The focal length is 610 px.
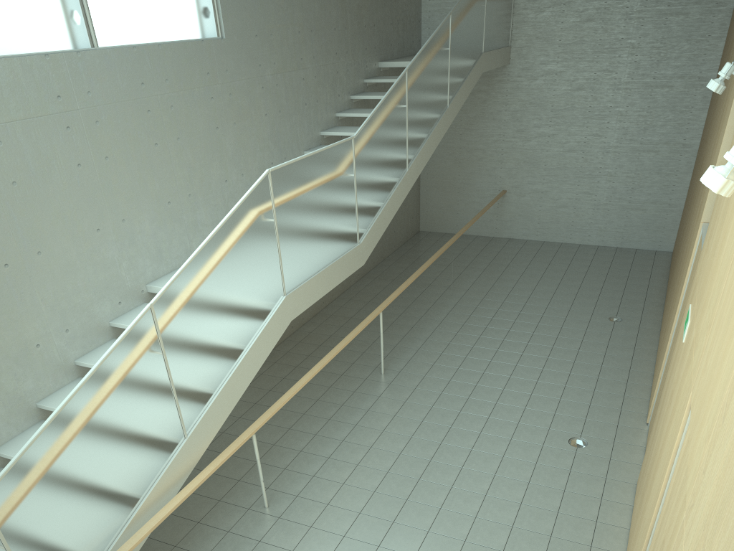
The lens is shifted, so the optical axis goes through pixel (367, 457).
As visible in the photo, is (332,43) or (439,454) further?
(332,43)

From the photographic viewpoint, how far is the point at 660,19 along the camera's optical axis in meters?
9.02

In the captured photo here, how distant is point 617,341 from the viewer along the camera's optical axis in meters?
7.95

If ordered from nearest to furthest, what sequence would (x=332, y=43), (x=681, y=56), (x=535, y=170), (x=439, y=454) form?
(x=439, y=454) < (x=332, y=43) < (x=681, y=56) < (x=535, y=170)

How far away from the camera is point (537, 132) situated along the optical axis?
1049 centimetres

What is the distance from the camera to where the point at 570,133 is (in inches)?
406

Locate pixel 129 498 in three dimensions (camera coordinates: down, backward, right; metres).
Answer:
(0.27, -4.07, -1.59)

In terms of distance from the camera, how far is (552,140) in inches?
412

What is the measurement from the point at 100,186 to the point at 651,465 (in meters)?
4.97

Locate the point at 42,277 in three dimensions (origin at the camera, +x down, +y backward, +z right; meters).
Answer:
(-1.44, -4.85, -2.58)

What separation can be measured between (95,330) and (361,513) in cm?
288

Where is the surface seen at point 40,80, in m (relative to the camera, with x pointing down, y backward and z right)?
(-2.78, -4.50, -2.41)

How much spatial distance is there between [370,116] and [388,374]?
9.12ft

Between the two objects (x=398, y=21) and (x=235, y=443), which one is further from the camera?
(x=398, y=21)

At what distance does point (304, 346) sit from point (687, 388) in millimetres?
5749

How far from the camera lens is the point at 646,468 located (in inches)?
192

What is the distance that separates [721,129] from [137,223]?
5.23 meters

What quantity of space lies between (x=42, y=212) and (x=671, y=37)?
937cm

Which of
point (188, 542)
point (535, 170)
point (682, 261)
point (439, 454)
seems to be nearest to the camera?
point (188, 542)

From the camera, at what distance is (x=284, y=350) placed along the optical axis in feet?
26.8

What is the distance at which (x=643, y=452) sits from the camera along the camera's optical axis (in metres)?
5.98

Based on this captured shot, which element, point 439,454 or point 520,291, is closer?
point 439,454

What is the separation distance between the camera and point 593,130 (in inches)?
399
